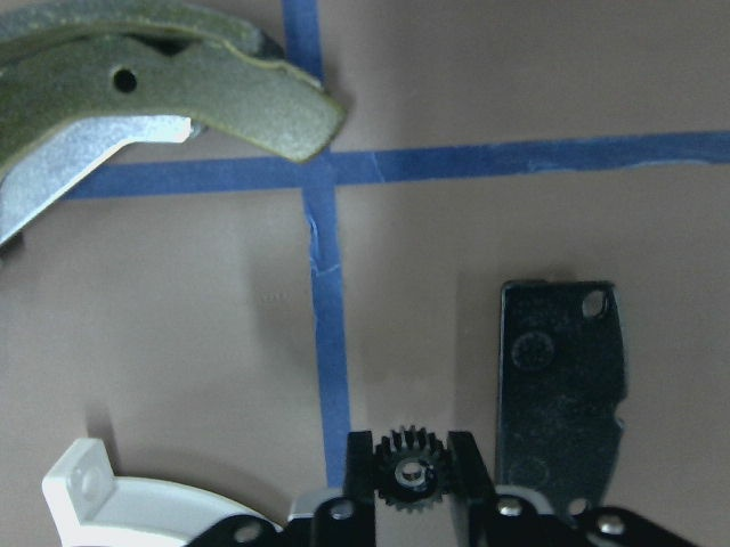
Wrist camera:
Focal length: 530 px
Query: Work out how far the spot at pixel (229, 489) is from the camera's viewpoint.
a. 102 mm
b. 192 mm
c. 54 mm
Result: b
Query: Work out how far the spot at pixel (633, 64) is from the camera's viewpoint.
a. 232 mm
b. 154 mm
Result: b
Query: Work out how far the spot at pixel (341, 48) is from the camera's viewpoint.
a. 153 mm
b. 328 mm
Result: a
Query: Work out how far the spot at pixel (122, 71) is from the camera's viewpoint.
a. 36 mm
b. 137 mm
c. 70 mm
d. 268 mm
Result: b
Query: Work out how far the spot at pixel (637, 489) is from the camera's viewpoint.
a. 90 mm
b. 42 mm
c. 415 mm
d. 193 mm
Result: d
Query: Work out how far the spot at pixel (329, 52) is from the camera's viewpoint.
a. 153 mm
b. 103 mm
Result: a
